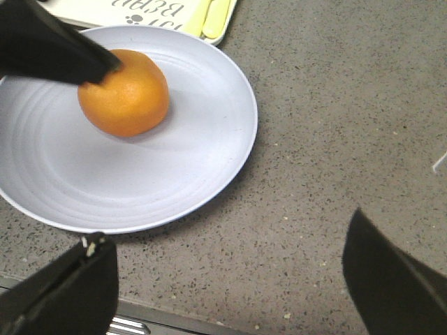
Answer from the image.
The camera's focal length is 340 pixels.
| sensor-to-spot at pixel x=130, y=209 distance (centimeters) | 26.7 |
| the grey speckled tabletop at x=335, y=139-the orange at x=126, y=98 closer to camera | orange |
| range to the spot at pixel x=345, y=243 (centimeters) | 11.4 |
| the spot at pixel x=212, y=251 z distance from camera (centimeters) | 25.7 |
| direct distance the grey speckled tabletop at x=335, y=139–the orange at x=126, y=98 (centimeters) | 19.2 |
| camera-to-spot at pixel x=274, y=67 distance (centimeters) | 37.6 |
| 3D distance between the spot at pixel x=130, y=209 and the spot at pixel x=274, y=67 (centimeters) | 21.8 |
